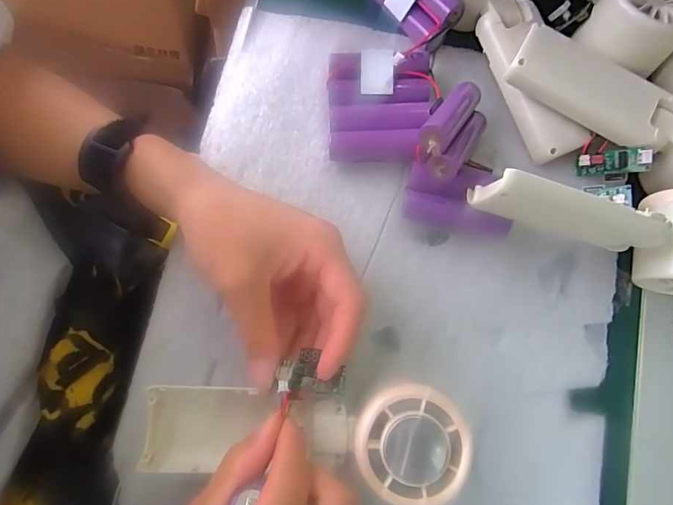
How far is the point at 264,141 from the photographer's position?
28.1cm

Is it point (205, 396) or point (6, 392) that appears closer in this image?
point (205, 396)

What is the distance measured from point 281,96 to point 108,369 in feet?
0.782

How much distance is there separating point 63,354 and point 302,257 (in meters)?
0.210

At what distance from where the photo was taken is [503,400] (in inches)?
9.94

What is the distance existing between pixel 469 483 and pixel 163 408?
0.177 meters

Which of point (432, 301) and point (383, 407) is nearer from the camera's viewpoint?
point (383, 407)

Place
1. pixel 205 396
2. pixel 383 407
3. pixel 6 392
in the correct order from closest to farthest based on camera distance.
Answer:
pixel 383 407, pixel 205 396, pixel 6 392

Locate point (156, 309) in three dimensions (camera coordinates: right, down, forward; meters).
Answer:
(-0.111, 0.035, 0.254)

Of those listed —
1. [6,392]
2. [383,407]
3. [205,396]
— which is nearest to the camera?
[383,407]

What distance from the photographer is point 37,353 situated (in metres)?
0.273

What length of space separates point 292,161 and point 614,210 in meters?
0.189

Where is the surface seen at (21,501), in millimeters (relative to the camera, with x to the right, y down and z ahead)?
(-225, 178, 293)

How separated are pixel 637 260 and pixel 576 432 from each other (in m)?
0.109

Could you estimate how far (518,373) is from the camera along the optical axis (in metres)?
0.255

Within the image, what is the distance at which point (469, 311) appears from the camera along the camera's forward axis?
0.263 m

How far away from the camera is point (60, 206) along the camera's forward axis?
1.049ft

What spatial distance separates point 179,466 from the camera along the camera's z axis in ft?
0.705

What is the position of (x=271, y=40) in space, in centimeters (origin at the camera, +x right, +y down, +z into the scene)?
(-4.7, -15.2, 29.8)

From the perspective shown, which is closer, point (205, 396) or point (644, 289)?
point (205, 396)

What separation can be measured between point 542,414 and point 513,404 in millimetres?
18

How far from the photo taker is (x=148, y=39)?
0.727m

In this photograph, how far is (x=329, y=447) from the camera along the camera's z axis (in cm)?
21.4
